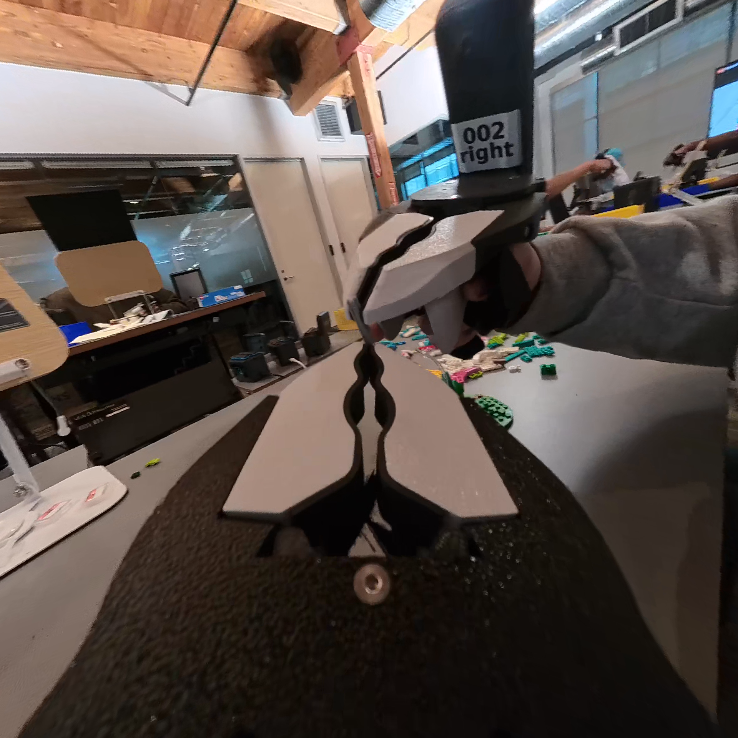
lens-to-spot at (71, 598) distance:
23.2 cm
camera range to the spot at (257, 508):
6.4 cm
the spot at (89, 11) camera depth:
269.5 cm
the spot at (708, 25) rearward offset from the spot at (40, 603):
358.7 cm
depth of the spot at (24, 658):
19.7 cm
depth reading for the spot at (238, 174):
388.0 cm
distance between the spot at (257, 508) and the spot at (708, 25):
707.6 cm
